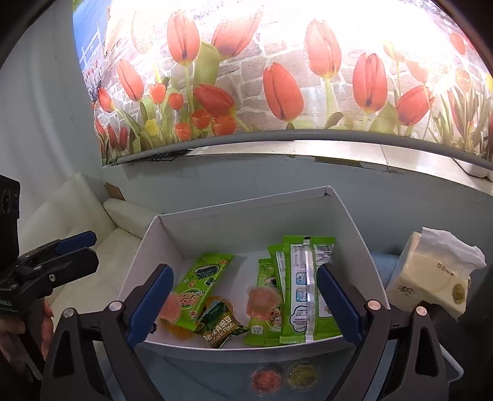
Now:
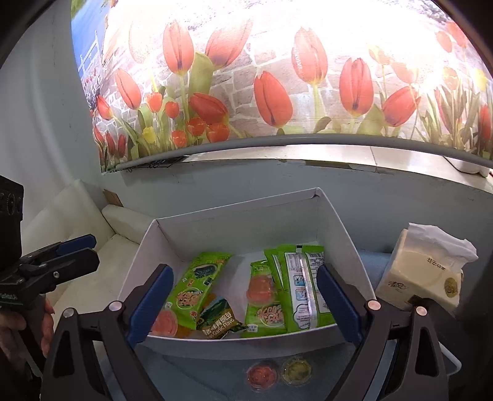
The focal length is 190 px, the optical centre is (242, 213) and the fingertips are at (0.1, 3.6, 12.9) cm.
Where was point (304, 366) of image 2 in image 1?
[310, 371]
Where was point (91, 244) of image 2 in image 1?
[90, 241]
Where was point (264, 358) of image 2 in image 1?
[268, 362]
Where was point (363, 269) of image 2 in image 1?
[377, 274]
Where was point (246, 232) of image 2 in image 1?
[251, 231]
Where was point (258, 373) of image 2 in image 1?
[263, 378]
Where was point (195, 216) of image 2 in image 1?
[198, 213]
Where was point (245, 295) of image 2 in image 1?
[248, 296]
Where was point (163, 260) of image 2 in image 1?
[164, 259]
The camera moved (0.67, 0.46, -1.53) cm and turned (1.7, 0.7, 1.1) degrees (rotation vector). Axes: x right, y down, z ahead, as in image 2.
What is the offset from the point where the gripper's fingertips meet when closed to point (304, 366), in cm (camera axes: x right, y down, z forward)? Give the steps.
In image 1: (310, 371)
Lens distortion: too large to triangulate
Estimated depth ≈ 16.5 cm
Right of the camera ≈ 7.4 cm
Down from the camera ≈ 18.5 cm
Offset = (right, down, depth) - fingertips = (7.4, 18.5, 16.5) - (0.1, 3.6, 12.9) = (7.3, 14.9, 3.6) cm
Between the fingers? no
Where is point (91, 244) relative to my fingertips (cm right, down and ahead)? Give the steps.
In image 1: (90, 241)
Lens distortion: too large to triangulate
Estimated depth ≈ 18.1 cm
Right of the camera ≈ -19.2 cm
Down from the camera ≈ 3.9 cm
Offset = (right, down, depth) - fingertips = (-19.2, 3.9, 18.1) - (0.1, 3.6, 12.9) = (-19.3, 0.3, 5.2) cm
Between the fingers? no
